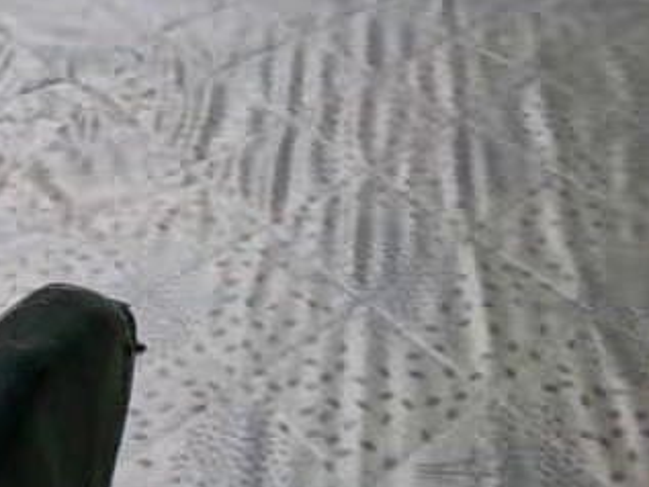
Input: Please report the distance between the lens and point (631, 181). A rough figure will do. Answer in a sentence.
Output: The camera sees point (631, 181) at a depth of 61 cm.
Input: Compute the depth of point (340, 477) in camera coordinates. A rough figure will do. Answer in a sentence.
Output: The depth at point (340, 477) is 44 cm.
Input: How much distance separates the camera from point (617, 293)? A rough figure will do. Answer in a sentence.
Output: The camera's distance to point (617, 293) comes out to 53 cm.
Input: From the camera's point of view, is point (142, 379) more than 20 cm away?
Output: yes
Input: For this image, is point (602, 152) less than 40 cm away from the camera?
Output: no
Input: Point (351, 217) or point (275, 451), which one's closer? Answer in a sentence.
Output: Point (275, 451) and point (351, 217) differ in depth, and the closer of them is point (275, 451).
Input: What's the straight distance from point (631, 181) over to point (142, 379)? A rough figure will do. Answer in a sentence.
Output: A straight line from point (631, 181) to point (142, 379) would be 37 cm long.
